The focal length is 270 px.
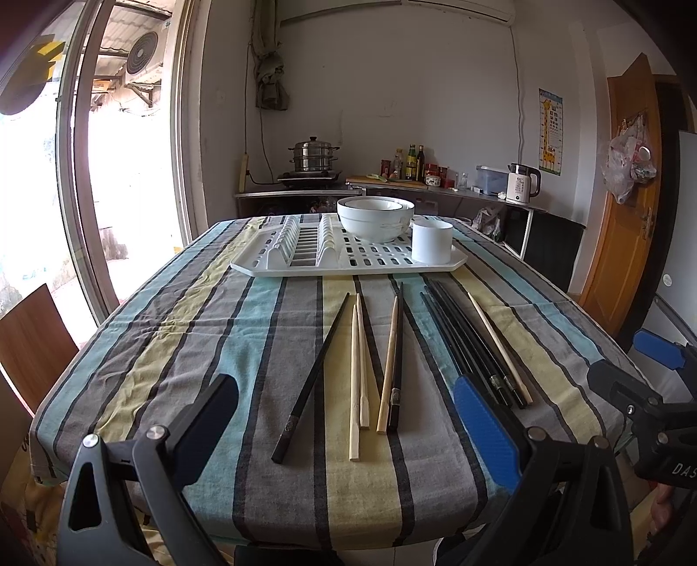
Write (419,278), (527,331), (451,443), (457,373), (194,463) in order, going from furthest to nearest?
(419,278), (527,331), (457,373), (451,443), (194,463)

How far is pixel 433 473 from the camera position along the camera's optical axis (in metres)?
0.140

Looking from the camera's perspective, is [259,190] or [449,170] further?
[449,170]

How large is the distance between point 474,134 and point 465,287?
66.16 inches

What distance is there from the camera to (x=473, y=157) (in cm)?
149.8

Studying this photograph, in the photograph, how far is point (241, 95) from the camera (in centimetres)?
116.4

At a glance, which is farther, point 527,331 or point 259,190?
point 259,190

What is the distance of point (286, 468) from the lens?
0.476 feet

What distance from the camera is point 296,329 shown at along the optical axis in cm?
27.8

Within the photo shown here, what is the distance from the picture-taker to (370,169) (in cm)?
166.2

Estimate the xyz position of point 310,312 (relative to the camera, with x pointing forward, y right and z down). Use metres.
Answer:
(0.308, -0.039, 0.015)

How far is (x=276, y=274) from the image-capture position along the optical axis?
36.8 centimetres

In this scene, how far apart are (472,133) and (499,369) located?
1.848m

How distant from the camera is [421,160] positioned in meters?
1.548

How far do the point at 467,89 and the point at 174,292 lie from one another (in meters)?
2.023

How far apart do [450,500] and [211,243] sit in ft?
2.035

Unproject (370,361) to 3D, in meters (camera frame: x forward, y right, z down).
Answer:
(0.241, 0.024, 0.057)
